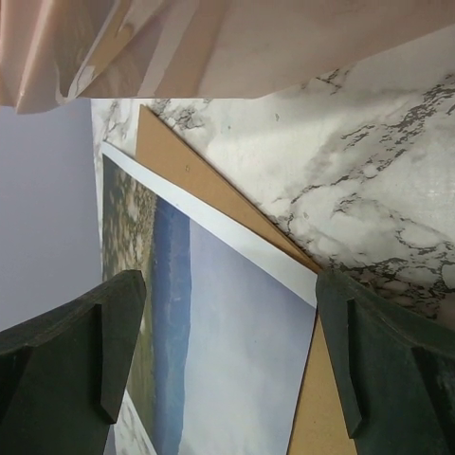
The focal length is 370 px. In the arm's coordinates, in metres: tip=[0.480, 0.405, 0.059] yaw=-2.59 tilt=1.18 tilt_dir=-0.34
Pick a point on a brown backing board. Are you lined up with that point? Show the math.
Brown backing board: pixel (318, 433)
Going straight down, the gripper lands at: (306, 268)
Offset right in the picture ≈ 0.007 m
Offset up in the picture ≈ -0.077 m
Picture right, in the arm's axes = (cos(yaw), sin(yaw)) = (cos(-2.59), sin(-2.59)) = (-0.852, -0.524)
Picture up, in the arm's axes = (-sin(yaw), cos(yaw)) = (0.524, -0.852)
Move = offset right * picture right + offset up * picture up = 0.007 * (-0.852, -0.524) + (-0.077) * (0.524, -0.852) = (-0.046, 0.062) m
Goal = tip + move = (0.480, 0.405) + (-0.046, 0.062) = (0.434, 0.467) m
Length of the move = sqrt((-0.046)^2 + 0.062^2) = 0.077 m
Lined up (within 0.02 m)? 0.077 >= 0.02, so no
